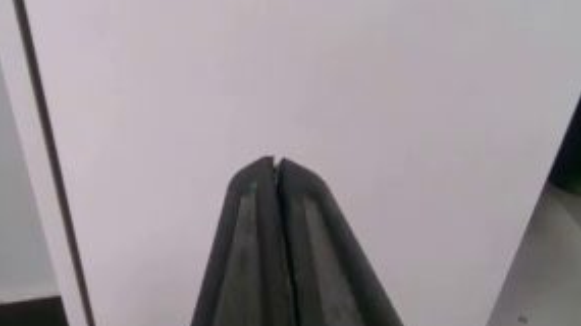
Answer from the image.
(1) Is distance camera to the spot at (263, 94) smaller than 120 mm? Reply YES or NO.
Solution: NO.
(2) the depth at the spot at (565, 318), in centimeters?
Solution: 56.9 cm.
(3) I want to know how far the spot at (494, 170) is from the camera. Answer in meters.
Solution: 0.316 m.
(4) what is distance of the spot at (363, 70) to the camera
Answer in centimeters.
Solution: 26.4 cm.
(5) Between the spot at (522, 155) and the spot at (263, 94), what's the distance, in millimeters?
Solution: 130 mm.
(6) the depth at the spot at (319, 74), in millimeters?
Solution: 260 mm.
